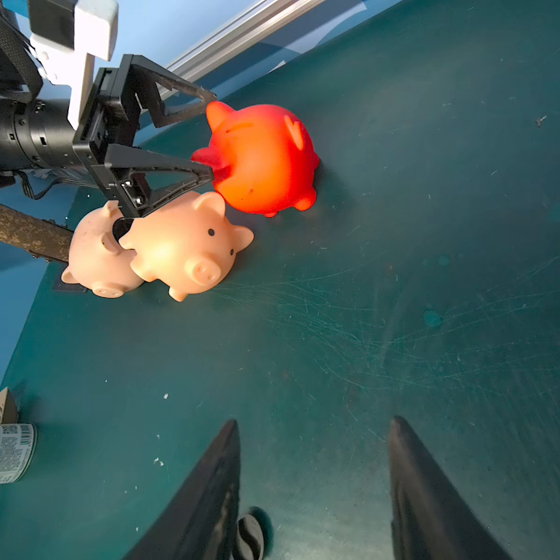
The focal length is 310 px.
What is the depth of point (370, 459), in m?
0.236
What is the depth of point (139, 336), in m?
0.434
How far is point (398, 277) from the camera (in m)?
0.277
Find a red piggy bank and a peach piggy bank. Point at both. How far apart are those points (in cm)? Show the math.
Red piggy bank: at (261, 156), depth ≈ 30.9 cm
Peach piggy bank: at (186, 243), depth ≈ 32.4 cm
Gap across the image ≈ 11.2 cm
Depth gap = 32.4 - 30.9 = 1.5 cm
Distance = √(gap across the image² + depth gap²) = √(11.2² + 1.5²) = 11.3 cm
